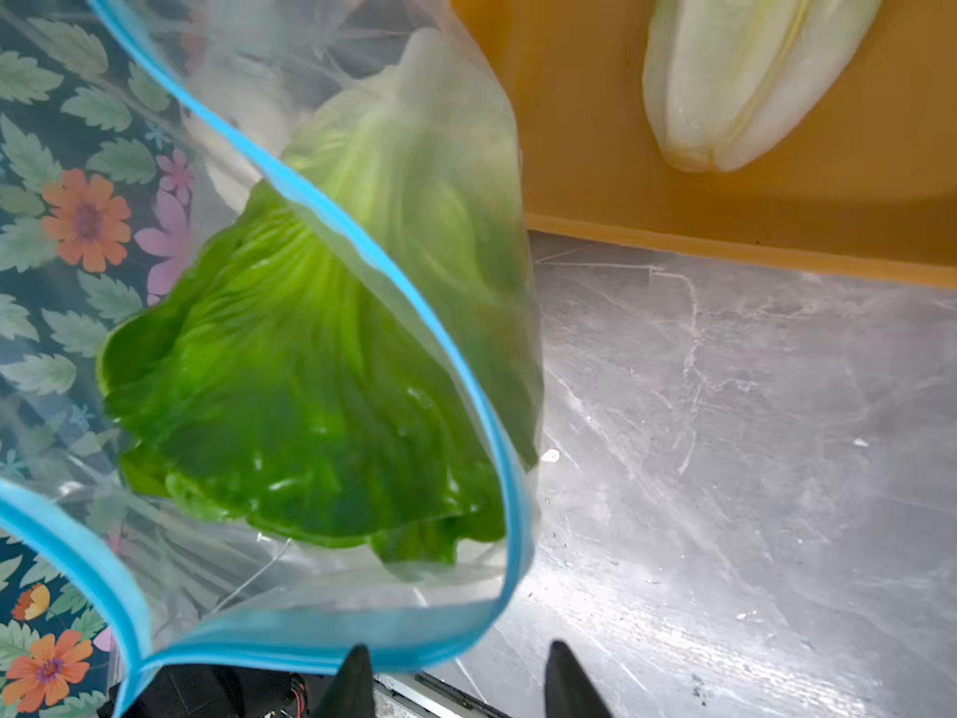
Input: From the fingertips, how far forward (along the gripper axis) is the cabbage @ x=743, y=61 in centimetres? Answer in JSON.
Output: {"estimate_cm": 19.9}
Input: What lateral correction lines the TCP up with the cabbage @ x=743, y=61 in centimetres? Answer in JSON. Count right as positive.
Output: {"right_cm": 13.7}
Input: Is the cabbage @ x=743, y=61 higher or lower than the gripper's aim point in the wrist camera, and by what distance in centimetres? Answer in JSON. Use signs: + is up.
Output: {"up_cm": 12.5}
